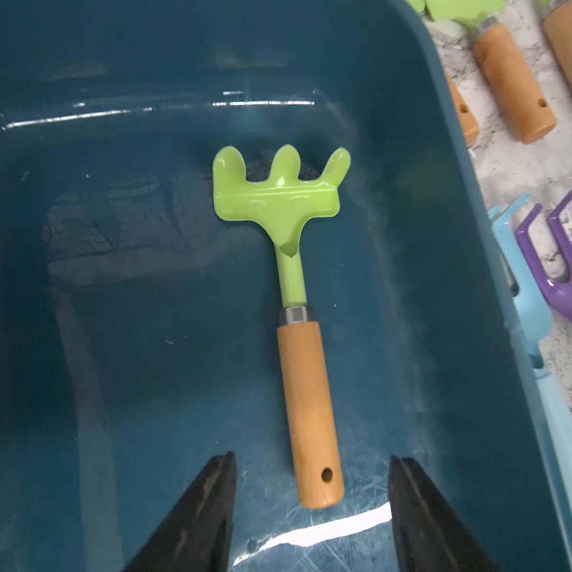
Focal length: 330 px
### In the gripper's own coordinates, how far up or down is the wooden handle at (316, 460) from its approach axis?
down by 5.2 cm

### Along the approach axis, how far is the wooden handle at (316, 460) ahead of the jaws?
4.2 cm

